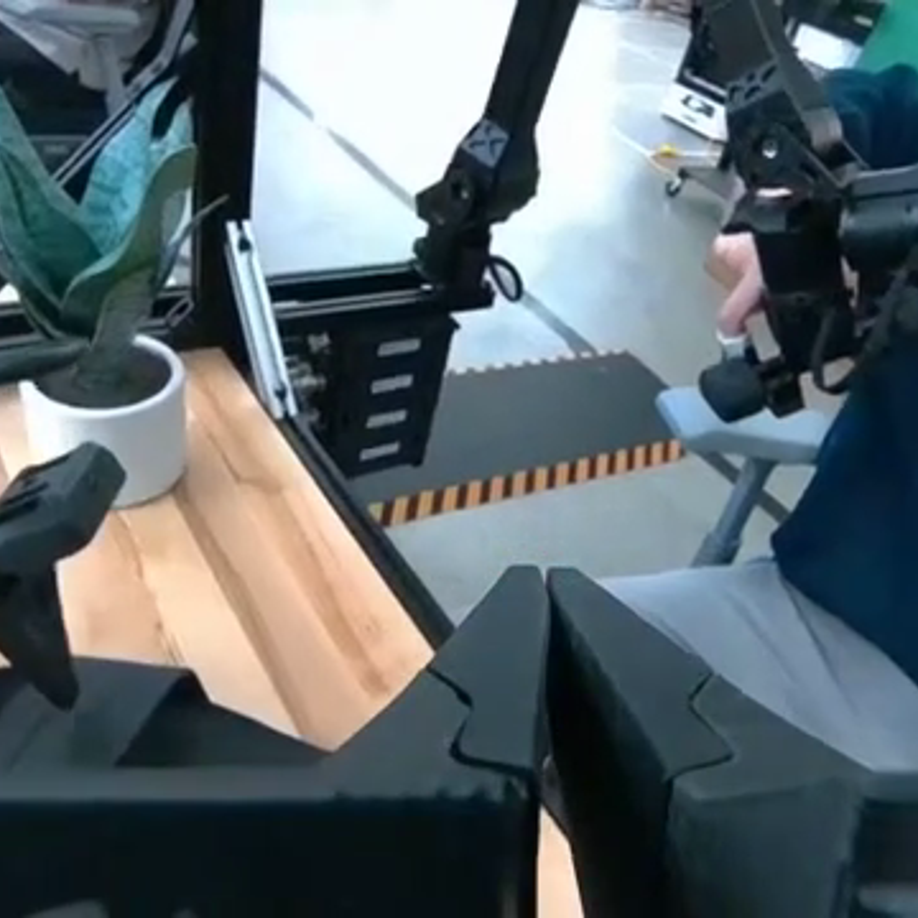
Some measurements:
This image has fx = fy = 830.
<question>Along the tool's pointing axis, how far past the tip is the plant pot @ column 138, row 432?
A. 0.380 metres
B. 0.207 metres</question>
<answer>A</answer>
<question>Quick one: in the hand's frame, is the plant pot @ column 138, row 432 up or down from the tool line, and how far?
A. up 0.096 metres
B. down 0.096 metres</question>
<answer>B</answer>
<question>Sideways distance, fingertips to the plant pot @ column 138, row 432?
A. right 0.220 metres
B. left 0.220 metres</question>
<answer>B</answer>
